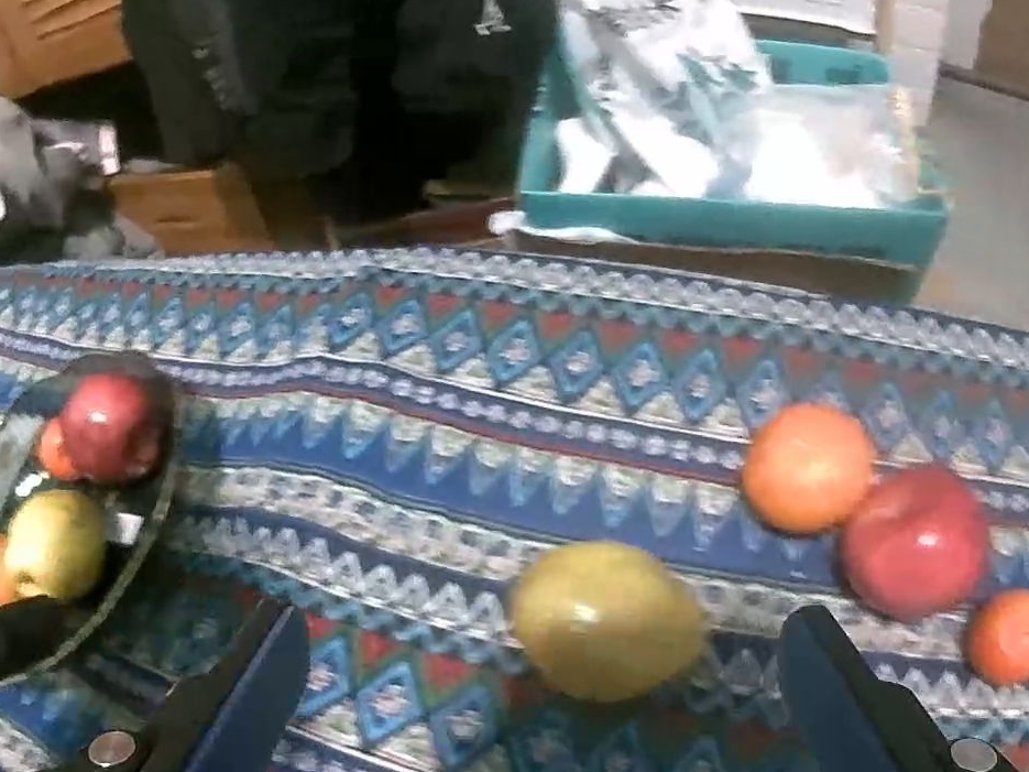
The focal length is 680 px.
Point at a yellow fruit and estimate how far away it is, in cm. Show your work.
Position in the image: (603, 618)
Opposite edges: (564, 546), (647, 691)
Apparent size = √((647 − 564)² + (691 − 546)²) = 167 px
True size ≈ 6.8 cm
Distance = focal length × true size / apparent size = 680 × 6.8 / 167 = 27.7 cm
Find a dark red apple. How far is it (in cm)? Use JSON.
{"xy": [115, 420], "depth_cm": 34.4}
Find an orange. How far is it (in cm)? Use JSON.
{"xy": [811, 459], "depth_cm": 29.1}
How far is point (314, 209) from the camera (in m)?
0.96
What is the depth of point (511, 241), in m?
0.55
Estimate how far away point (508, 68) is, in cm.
58.1
